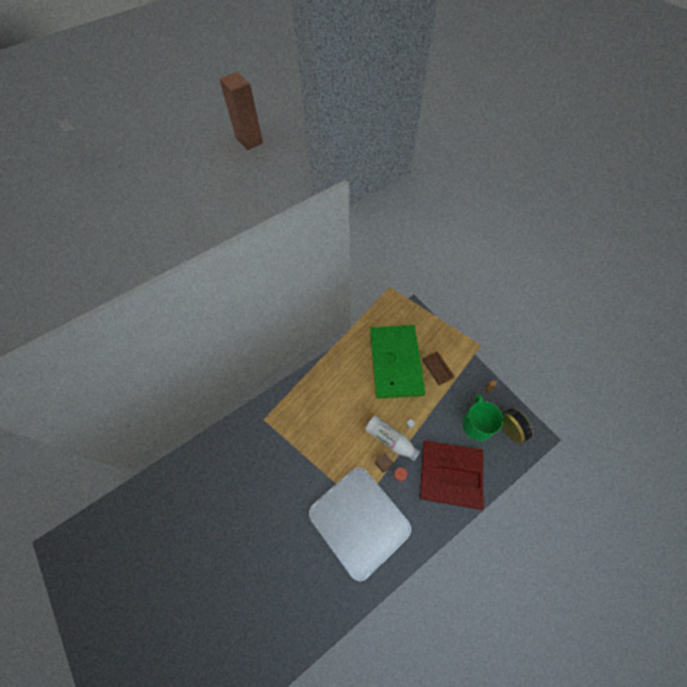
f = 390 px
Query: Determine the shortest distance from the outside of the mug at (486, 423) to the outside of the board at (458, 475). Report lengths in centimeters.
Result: 2.5
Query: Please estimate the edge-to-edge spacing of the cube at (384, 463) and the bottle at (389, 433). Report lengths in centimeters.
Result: 1.9
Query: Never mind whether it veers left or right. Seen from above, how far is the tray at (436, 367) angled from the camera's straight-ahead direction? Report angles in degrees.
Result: 24
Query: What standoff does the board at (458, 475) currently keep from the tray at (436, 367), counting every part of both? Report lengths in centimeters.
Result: 16.3
